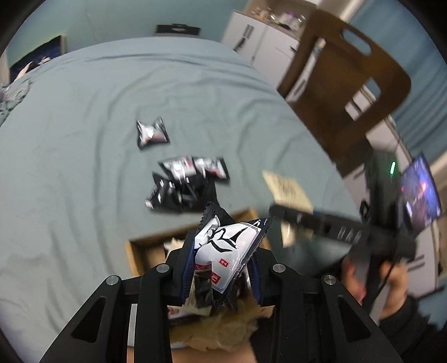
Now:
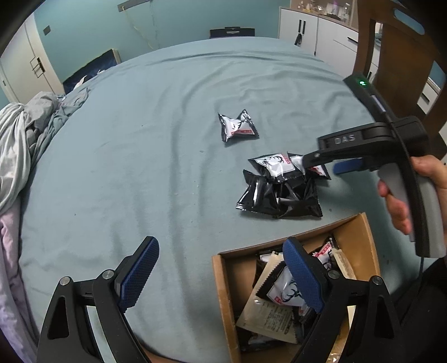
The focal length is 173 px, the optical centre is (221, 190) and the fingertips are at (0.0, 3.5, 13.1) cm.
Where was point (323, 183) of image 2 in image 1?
[224, 182]
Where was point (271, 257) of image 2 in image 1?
[172, 244]
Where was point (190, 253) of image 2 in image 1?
[111, 245]
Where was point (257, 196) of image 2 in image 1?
[162, 195]
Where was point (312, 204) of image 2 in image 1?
[211, 200]
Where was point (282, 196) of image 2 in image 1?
[184, 195]
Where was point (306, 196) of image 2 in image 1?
[204, 195]
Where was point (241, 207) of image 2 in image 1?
[150, 205]
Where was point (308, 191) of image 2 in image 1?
[207, 190]
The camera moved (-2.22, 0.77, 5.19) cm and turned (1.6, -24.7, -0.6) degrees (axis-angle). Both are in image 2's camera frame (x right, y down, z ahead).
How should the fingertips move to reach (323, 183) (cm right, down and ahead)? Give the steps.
In image 1: (224, 182)
Lens distortion: too large to triangulate
Depth: about 24.1 cm
Right of the camera: about 16.2 cm
Down from the camera: about -1.2 cm
Offset = (right, down, depth) - fingertips = (16.2, -1.2, 24.1) - (0.0, 3.5, 13.1) = (16.2, -4.7, 11.0) cm
Between the fingers? no
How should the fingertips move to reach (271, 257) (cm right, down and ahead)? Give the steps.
In image 1: (172, 244)
Lens distortion: too large to triangulate
Depth: about 16.6 cm
Right of the camera: about 5.2 cm
Down from the camera: about 7.0 cm
Offset = (right, down, depth) - fingertips = (5.2, 7.0, 16.6) - (0.0, 3.5, 13.1) = (5.2, 3.5, 3.5) cm
Between the fingers? no
